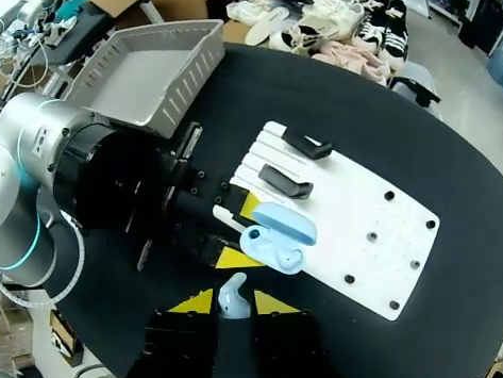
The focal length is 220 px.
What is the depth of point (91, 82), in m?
0.422
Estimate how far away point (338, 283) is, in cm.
24.8
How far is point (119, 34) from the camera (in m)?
0.394
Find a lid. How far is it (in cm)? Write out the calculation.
Pixel: (270, 215)
Opposite edges: (255, 208), (316, 235)
Apparent size = √((316 - 255)² + (235 - 208)²) = 67 px
Physical size ≈ 4.5 cm
Distance from the camera = focal length × physical size / apparent size = 220 × 4.5 / 67 = 14.8 cm
